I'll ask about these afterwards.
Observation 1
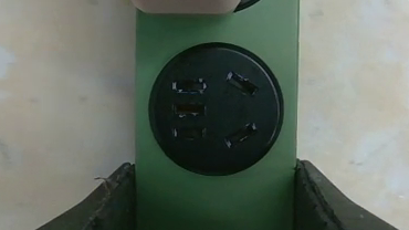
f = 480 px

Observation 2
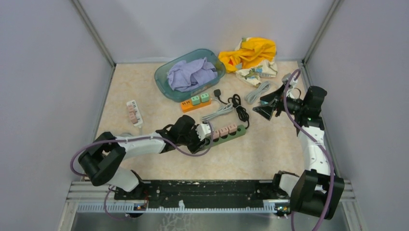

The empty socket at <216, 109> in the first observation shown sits 129 mm from the camera.
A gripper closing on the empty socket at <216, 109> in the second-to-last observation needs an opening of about 36 mm.
